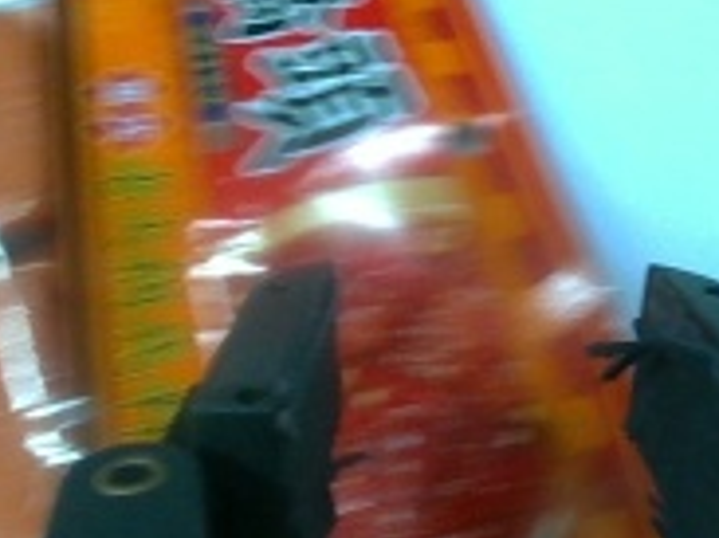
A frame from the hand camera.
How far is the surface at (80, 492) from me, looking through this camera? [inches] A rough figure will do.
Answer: 3 in.
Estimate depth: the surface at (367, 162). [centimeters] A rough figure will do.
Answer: 17 cm.
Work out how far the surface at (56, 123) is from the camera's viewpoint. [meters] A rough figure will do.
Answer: 0.18 m.
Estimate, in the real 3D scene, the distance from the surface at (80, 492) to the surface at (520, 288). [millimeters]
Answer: 91 mm.
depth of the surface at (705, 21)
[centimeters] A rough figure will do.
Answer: 19 cm.
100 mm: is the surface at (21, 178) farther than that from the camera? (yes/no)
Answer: Yes.
